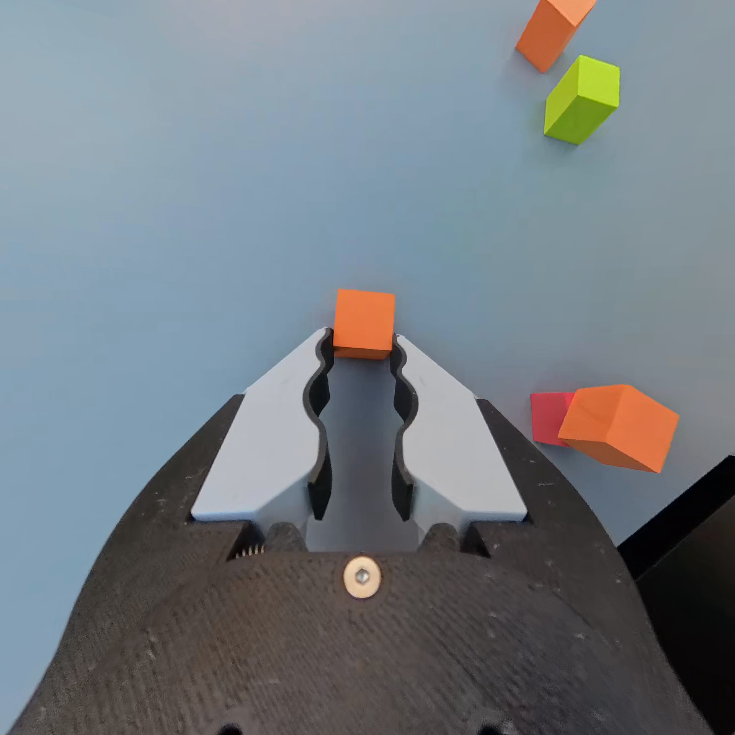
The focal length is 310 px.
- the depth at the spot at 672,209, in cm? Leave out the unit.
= 19.9
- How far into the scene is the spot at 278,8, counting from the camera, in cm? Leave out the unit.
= 17.2
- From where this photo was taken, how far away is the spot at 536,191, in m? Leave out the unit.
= 0.185
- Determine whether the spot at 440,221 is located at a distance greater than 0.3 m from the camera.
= No
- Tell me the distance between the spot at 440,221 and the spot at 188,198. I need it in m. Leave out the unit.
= 0.131
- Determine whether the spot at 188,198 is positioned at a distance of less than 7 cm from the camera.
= No
